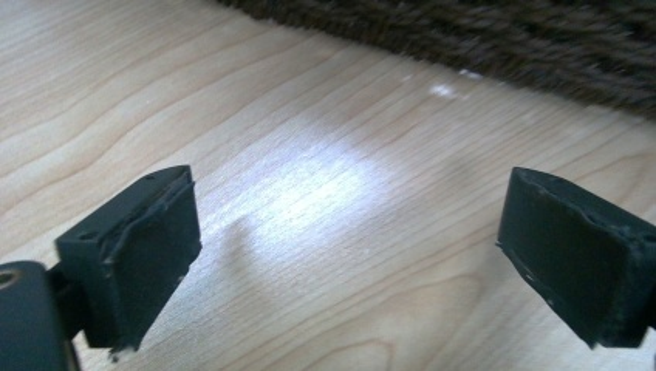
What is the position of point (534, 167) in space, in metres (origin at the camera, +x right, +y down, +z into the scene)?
(0.077, -0.007, 0.125)

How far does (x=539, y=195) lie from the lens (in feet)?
0.260

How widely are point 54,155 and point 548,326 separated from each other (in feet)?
0.616

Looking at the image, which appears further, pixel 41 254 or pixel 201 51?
pixel 201 51

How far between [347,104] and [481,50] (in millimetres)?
56

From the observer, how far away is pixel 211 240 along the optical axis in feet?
0.388

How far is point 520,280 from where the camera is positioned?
4.45 inches

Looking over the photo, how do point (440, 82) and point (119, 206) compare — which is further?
point (440, 82)

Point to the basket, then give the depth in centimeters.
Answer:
(495, 39), 12.5 centimeters

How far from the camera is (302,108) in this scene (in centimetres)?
13.4

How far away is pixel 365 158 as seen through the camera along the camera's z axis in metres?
0.127

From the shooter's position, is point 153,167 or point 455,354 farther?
point 153,167

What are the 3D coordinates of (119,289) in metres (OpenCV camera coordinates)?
(-0.038, 0.019, 0.061)

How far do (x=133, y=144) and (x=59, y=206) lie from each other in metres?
0.034

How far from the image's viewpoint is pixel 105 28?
0.482ft

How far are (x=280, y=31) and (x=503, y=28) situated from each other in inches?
3.48

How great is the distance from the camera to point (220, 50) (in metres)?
0.143

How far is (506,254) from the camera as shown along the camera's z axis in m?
0.093
